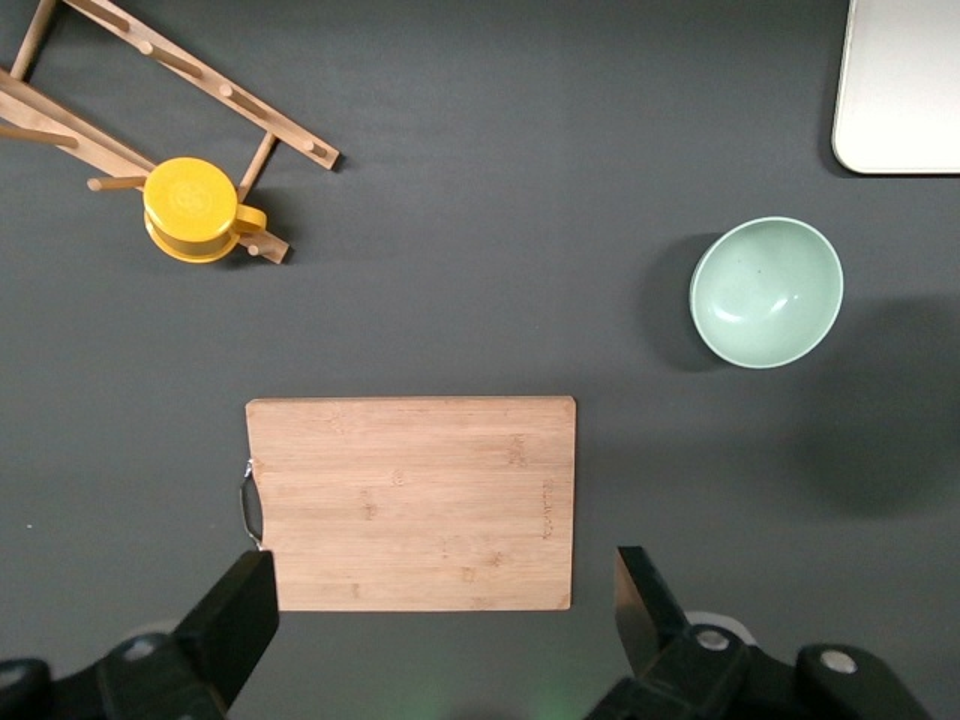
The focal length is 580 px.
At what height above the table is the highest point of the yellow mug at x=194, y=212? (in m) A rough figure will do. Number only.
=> 0.12
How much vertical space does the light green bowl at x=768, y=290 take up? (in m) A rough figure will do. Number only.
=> 0.05
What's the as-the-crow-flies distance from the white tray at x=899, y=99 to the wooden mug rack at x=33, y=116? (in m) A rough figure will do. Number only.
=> 0.74
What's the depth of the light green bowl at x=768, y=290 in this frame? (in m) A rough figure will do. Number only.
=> 0.55
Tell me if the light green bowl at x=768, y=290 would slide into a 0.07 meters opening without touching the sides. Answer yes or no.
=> no
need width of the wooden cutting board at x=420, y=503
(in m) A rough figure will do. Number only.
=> 0.32
